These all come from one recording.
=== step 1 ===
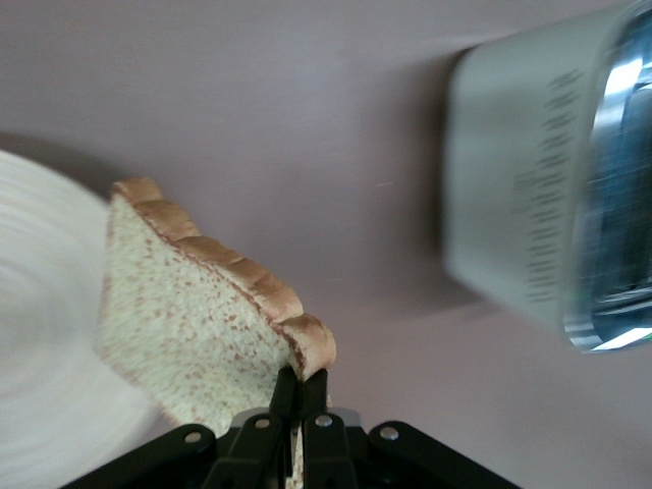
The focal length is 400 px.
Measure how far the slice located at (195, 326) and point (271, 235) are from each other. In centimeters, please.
approximately 20.1 centimetres
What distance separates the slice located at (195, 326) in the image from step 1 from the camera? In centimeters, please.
approximately 17.2 centimetres
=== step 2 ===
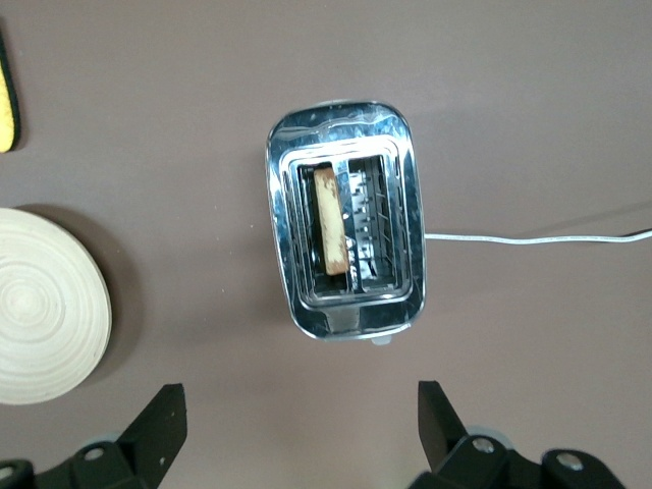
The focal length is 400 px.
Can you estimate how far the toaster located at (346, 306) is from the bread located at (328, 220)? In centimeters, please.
approximately 9.3 centimetres
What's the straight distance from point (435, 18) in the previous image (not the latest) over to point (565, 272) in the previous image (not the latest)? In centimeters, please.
approximately 25.4 centimetres
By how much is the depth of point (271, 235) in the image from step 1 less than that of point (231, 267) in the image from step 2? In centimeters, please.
22.9 centimetres
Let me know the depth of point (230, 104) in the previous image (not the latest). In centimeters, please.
approximately 32.6 centimetres
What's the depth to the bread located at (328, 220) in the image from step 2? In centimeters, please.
approximately 41.7 centimetres
